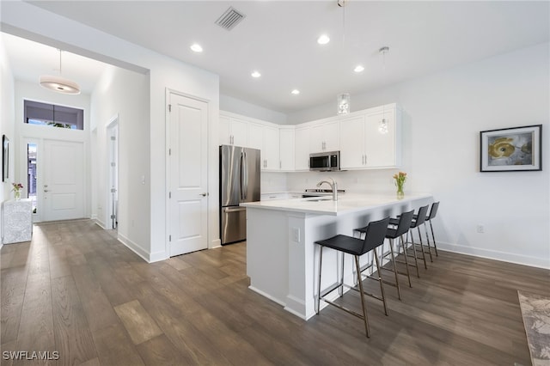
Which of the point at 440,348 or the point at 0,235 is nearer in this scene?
the point at 440,348

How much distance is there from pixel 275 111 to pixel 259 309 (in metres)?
5.24

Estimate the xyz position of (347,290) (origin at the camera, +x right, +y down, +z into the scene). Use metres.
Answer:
(0.78, 1.15, 2.44)

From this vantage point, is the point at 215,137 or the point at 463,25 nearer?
the point at 463,25

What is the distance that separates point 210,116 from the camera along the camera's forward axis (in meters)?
3.94

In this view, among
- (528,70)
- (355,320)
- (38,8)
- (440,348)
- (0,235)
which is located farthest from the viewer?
(0,235)

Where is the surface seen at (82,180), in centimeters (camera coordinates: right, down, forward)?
(-581, -7, 689)

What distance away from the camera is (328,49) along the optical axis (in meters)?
3.18

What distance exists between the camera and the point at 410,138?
4.18 m

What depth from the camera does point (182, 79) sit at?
3602 mm

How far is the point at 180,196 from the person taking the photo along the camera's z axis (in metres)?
3.58

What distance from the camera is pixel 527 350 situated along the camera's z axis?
5.13 ft

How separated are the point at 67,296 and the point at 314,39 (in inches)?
158

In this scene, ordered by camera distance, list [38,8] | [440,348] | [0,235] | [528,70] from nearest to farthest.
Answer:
[440,348] < [38,8] < [528,70] < [0,235]

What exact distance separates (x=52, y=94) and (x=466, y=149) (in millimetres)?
9729

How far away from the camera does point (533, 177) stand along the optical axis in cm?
316

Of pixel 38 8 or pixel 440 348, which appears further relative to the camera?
pixel 38 8

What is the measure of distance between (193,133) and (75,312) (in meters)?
2.64

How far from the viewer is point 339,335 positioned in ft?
5.66

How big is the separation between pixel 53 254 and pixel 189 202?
2.21m

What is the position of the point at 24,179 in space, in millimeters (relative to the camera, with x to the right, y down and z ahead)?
(-6523, -101, 5934)

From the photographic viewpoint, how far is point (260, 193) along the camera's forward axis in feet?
16.0

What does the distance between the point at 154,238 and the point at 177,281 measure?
94 cm
